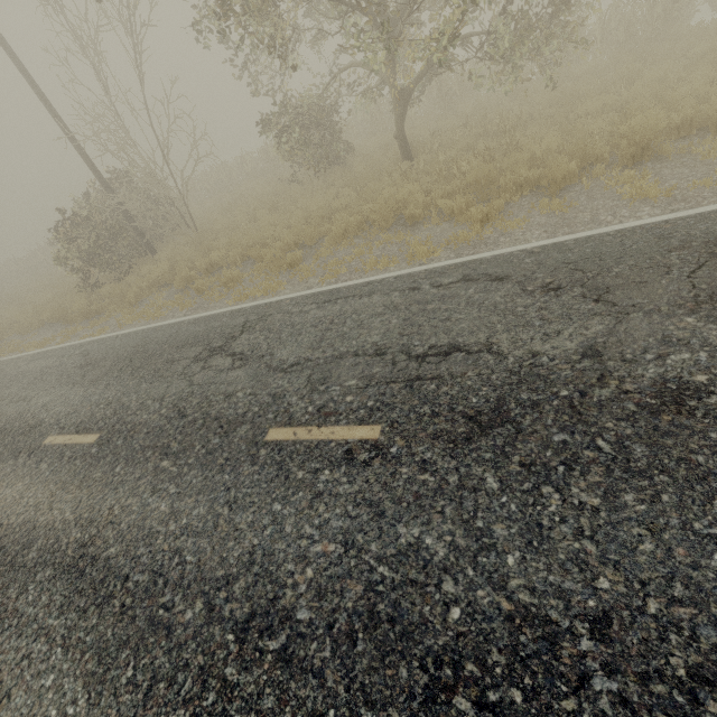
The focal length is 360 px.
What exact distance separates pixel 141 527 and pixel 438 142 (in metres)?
12.6

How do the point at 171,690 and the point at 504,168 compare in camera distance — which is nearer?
the point at 171,690

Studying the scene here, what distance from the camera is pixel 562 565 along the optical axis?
2443 mm

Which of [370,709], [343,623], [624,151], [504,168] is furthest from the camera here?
[504,168]

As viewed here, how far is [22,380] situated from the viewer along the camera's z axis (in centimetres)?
956

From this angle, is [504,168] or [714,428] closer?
[714,428]

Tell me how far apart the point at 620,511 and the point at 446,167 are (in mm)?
9355

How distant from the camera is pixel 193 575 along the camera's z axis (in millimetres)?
3422

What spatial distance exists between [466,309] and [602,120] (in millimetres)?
7739

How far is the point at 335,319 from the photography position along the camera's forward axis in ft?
19.7

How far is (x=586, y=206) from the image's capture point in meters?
6.23

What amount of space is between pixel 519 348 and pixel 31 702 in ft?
18.6

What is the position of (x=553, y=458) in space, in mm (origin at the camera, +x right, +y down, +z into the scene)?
(1623, 833, 2977)

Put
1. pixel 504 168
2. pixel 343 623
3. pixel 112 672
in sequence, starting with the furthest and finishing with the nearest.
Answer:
pixel 504 168
pixel 112 672
pixel 343 623

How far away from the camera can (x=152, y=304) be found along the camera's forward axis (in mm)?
10883

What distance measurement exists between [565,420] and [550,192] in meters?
5.54

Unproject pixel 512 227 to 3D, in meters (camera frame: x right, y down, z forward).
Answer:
(2.83, -2.40, 6.59)

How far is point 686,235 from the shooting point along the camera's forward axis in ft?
14.7

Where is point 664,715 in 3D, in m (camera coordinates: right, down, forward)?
(1.58, 1.84, 1.85)

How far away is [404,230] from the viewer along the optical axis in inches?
328

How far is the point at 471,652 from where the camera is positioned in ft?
7.54

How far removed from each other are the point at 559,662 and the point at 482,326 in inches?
129

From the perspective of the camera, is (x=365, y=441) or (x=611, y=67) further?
(x=611, y=67)
